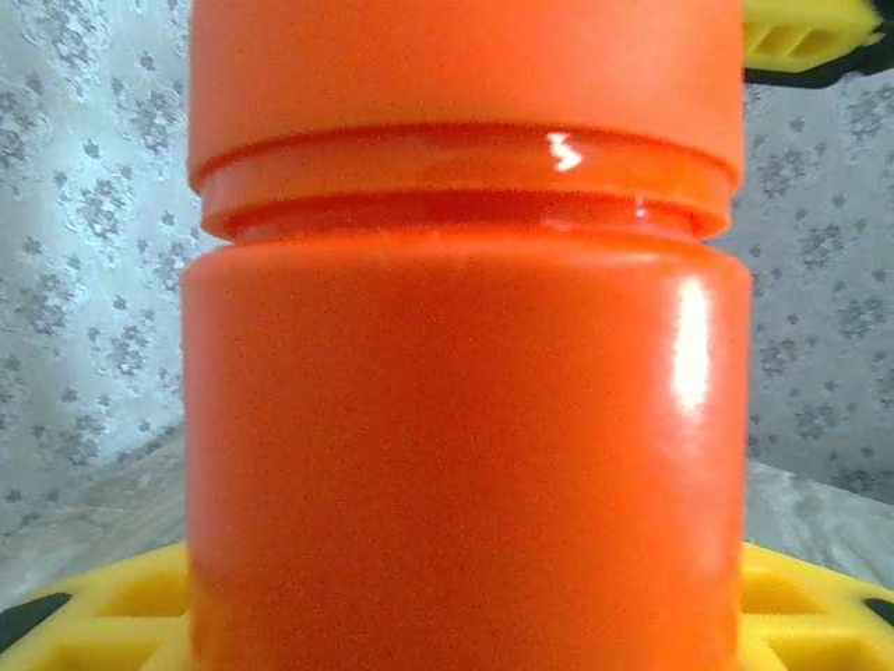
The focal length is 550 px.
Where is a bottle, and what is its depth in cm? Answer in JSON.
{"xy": [467, 325], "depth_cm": 4.4}
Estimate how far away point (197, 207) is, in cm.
52.7
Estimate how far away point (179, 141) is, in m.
0.493
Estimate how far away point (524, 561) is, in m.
0.046
